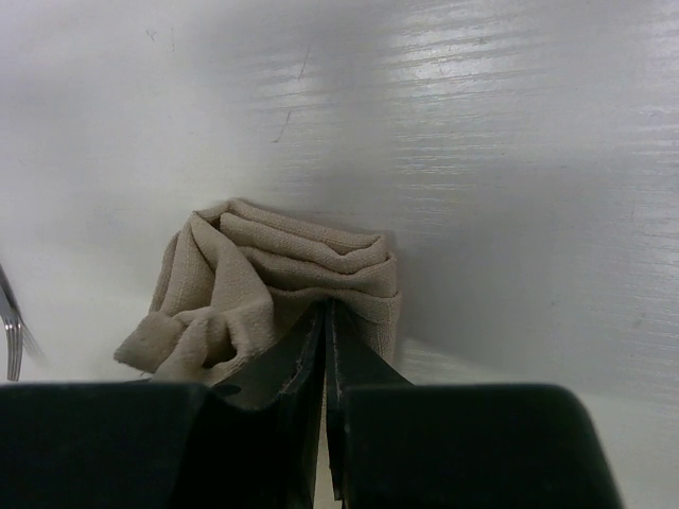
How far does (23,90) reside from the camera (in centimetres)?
18.2

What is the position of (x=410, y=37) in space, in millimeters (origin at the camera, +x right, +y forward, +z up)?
(18, 108, 57)

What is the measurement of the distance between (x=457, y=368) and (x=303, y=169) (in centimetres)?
8.5

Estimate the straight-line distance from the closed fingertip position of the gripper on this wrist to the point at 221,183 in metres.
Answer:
0.061

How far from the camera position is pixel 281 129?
0.135 metres

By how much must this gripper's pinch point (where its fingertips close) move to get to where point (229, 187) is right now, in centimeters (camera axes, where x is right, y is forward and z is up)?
(-3.6, 0.5, 4.5)

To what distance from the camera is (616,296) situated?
11.1 centimetres

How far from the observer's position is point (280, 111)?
0.133m

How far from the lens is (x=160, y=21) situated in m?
0.138

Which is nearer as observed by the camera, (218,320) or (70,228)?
(218,320)

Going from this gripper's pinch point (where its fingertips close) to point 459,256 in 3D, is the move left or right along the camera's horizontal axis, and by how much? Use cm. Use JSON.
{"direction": "right", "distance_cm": 4.1}

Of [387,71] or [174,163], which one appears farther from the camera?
[174,163]

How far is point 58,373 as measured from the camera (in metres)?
0.285

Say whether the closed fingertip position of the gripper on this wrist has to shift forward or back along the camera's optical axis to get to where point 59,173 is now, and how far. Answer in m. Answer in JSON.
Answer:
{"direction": "forward", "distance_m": 0.045}

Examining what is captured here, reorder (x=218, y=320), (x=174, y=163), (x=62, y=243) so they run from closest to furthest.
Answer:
(x=218, y=320), (x=174, y=163), (x=62, y=243)

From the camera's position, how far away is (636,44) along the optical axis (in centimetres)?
8.9

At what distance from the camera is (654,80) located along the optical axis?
0.090 meters

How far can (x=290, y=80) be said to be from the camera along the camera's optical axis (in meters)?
0.127

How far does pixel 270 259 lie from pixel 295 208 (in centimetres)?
2.0

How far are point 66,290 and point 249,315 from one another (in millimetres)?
168

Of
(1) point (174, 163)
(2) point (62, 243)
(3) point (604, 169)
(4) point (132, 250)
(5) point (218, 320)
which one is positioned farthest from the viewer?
(2) point (62, 243)

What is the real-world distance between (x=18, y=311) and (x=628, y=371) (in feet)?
1.094

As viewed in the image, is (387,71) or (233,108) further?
(233,108)

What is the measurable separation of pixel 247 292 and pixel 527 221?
8.6 centimetres

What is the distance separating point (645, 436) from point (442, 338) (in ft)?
0.212

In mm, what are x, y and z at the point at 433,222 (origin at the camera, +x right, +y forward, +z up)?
(27, 125, 11)

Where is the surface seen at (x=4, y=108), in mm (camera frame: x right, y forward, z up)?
(-157, 193, 69)
